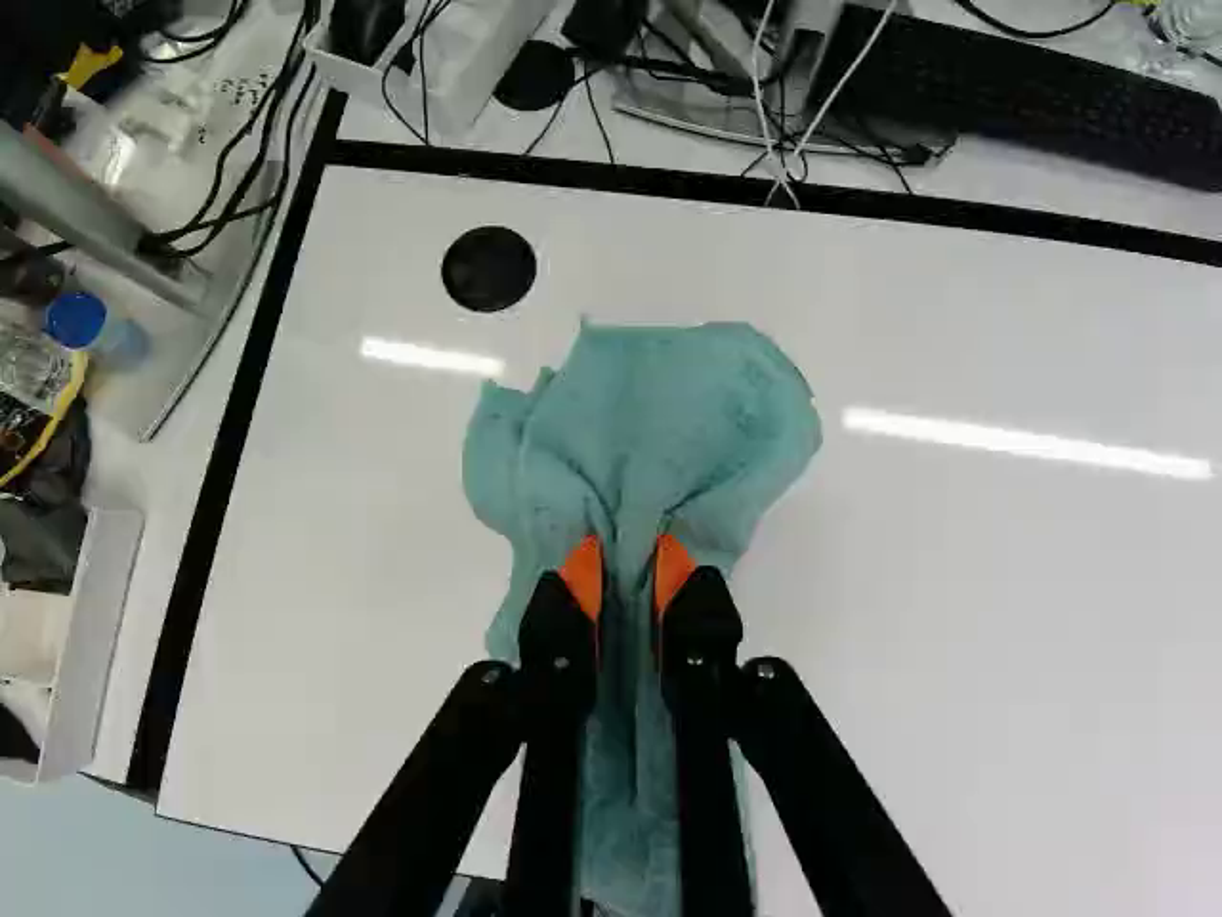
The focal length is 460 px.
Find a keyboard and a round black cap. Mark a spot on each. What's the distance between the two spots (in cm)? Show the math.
Keyboard: pixel (1030, 94), depth ≈ 42.6 cm
Round black cap: pixel (489, 268), depth ≈ 42.4 cm
Difference in the image plane ≈ 55.3 cm
Depth difference = 42.6 - 42.4 = 0.2 cm
Straight-line distance = sqrt(difference in the image plane^2 + depth difference^2) = sqrt(55.3^2 + 0.2^2) = 55.3 cm
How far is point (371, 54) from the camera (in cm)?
41.5
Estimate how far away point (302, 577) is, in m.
0.37
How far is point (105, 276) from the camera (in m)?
0.47
